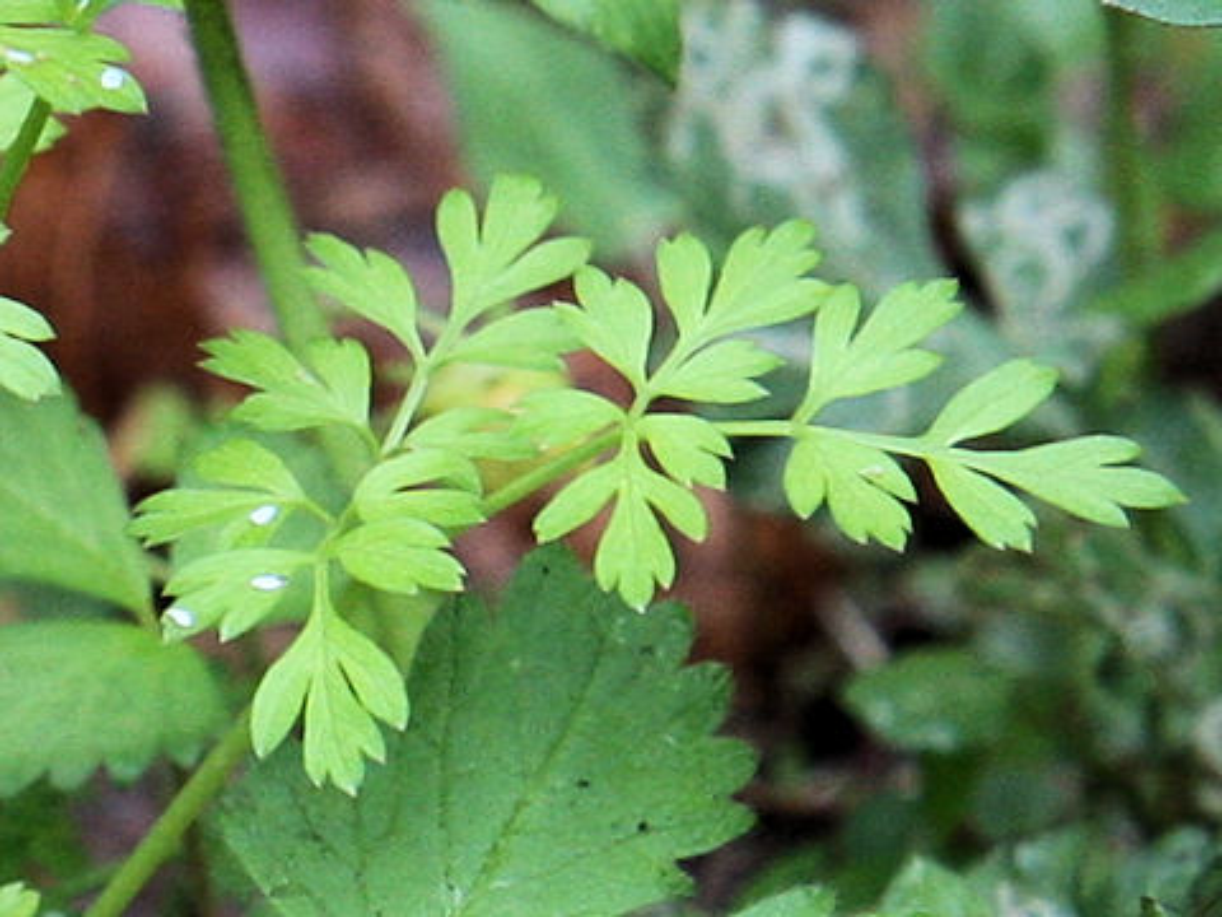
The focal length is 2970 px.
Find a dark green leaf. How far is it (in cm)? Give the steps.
Position in the image: (933, 701)
Edges: (846, 696), (1006, 704)
Size in the image = sqrt((1006 - 846)^2 + (704 - 696)^2) = 160 px
Physical size: about 1.5 cm
Distance from the camera = focal length * physical size / size in the image = 2970 * 1.5 / 160 = 27.8 cm
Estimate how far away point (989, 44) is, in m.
0.317
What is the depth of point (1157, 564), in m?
0.266
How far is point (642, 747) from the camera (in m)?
0.198
